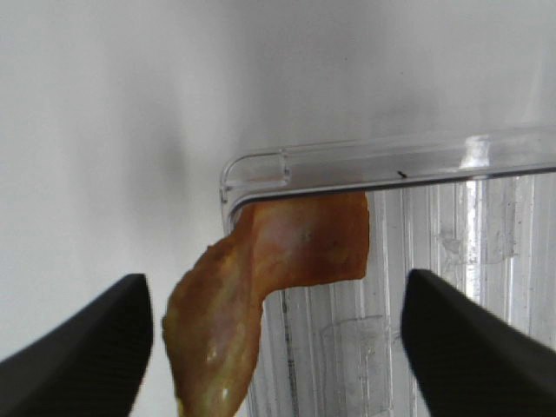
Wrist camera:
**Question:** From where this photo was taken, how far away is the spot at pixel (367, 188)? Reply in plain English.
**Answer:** Roughly 17.8 centimeters from the viewpoint.

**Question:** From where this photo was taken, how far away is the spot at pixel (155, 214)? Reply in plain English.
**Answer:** Roughly 17.8 centimeters from the viewpoint.

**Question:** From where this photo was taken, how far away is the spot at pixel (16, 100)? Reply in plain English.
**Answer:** Roughly 16.5 centimeters from the viewpoint.

